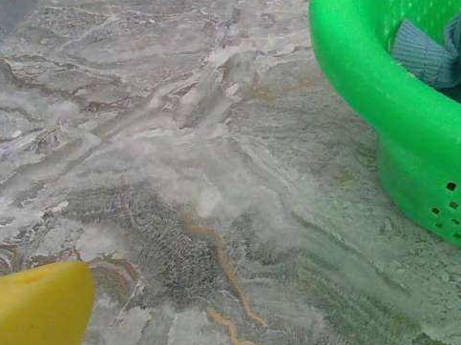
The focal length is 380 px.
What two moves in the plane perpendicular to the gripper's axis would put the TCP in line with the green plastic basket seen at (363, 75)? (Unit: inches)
0.9 in to the right and 1.8 in up.

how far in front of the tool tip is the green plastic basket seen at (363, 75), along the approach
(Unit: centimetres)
Around 2.6 cm.

